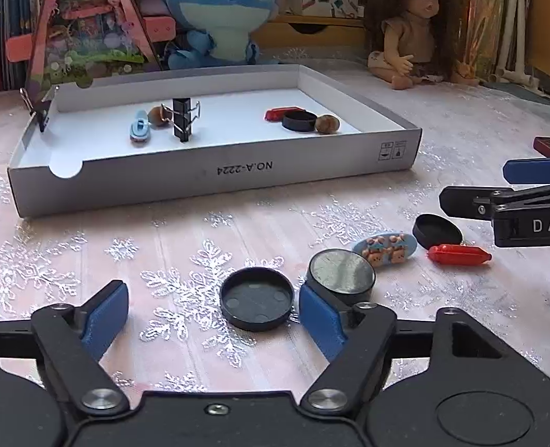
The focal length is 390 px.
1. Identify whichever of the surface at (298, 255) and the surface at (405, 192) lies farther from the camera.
the surface at (405, 192)
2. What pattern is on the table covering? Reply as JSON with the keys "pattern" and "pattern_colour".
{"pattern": "snowflakes", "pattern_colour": "silver"}
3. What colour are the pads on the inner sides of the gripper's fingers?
Blue
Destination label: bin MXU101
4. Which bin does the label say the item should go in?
MXU101
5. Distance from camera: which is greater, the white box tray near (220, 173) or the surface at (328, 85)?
the surface at (328, 85)
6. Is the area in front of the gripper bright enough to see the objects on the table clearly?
Yes, the tabletop is well lit and the objects on it are easy to make out.
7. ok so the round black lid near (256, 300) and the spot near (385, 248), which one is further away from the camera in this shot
the spot near (385, 248)
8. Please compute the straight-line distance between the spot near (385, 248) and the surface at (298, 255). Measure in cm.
roughly 4.7 centimetres
